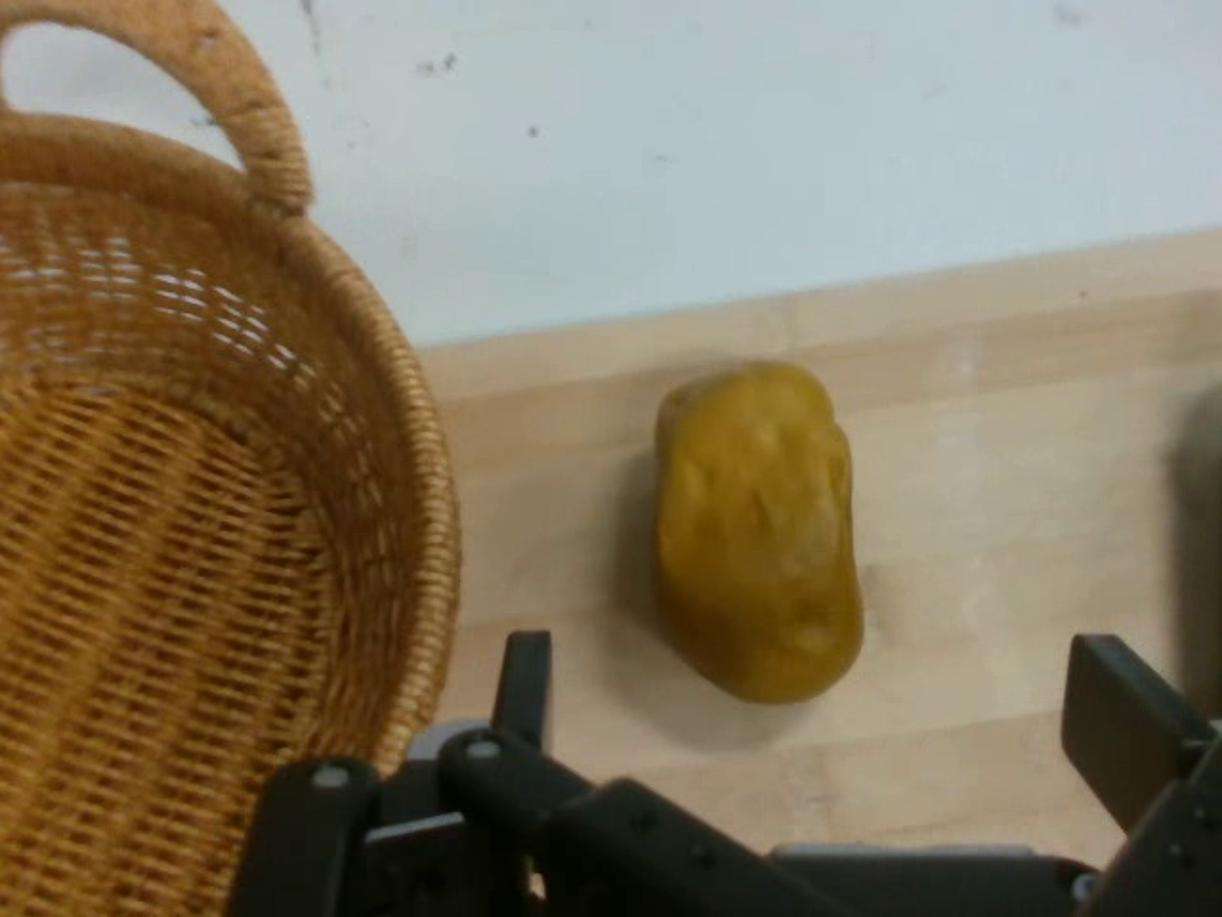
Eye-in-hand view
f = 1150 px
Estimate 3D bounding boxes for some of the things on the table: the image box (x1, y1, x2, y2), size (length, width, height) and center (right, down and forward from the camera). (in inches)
yellow potato: [657, 363, 863, 703]; [3.4, 1.9, 2.0]; [1.5, 0.9, 12.3] in

